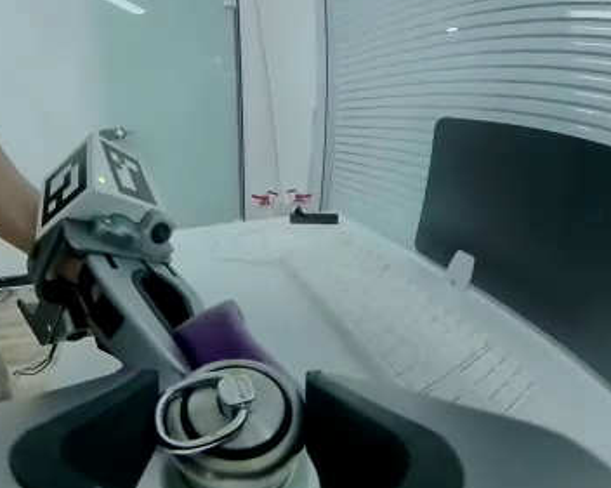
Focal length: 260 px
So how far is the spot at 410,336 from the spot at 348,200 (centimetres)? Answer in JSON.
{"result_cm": 49.3}

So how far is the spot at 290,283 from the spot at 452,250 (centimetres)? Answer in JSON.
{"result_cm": 27.5}

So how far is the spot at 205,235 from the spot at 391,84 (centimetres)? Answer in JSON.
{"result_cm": 51.6}

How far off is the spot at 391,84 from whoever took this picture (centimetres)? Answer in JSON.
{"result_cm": 51.8}

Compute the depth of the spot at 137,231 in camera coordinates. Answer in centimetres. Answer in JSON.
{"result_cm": 16.5}

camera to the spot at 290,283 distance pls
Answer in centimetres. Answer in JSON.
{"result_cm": 40.4}

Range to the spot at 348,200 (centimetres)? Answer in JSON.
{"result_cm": 72.5}

